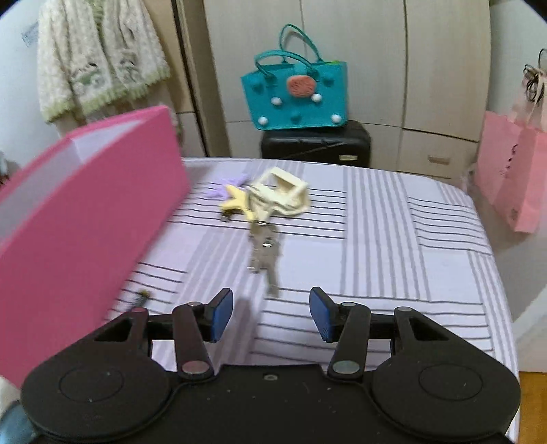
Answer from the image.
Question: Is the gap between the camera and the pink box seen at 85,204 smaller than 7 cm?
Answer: No.

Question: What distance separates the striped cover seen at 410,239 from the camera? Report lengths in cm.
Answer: About 21.3 cm.

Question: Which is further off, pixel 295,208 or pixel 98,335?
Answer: Pixel 295,208.

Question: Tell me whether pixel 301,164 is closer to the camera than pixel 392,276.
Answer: No.

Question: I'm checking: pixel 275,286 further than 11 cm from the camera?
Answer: Yes.

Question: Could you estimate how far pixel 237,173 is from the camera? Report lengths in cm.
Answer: About 32.7 cm.

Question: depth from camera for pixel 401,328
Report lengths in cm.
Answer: About 7.1 cm.

